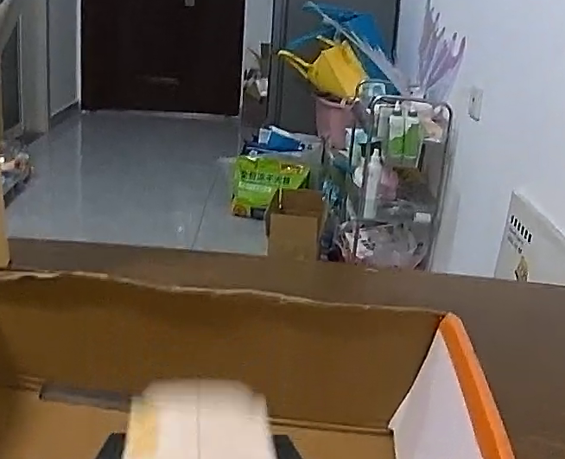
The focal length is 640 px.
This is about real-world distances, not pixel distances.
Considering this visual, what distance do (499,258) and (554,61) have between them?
1.510ft

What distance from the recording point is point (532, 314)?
0.452 meters

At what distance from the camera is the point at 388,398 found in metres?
0.296

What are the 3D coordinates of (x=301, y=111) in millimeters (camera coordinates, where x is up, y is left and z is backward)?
(543, -96, -2950)

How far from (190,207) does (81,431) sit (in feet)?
8.831

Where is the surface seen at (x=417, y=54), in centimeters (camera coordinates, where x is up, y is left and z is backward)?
(67.1, -52.4, -236.4)

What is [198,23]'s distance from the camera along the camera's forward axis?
4394mm

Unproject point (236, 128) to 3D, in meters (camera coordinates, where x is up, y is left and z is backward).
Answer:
(0.695, 0.308, -4.382)

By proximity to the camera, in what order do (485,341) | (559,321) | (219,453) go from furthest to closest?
1. (559,321)
2. (485,341)
3. (219,453)

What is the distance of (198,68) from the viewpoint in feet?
14.777

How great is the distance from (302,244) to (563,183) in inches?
40.69

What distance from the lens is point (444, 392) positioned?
0.251 meters

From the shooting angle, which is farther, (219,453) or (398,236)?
(398,236)

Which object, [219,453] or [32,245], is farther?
[32,245]

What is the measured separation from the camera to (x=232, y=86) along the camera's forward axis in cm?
455.0

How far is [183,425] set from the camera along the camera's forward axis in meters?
0.120

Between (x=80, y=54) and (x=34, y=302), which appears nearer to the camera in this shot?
(x=34, y=302)

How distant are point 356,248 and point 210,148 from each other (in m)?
2.034

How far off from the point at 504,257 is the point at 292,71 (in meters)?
1.732

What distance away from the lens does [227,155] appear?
3804 mm

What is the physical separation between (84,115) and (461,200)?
3.427m

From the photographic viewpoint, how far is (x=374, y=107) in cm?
188.8

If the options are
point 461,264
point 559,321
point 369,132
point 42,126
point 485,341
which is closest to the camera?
point 485,341
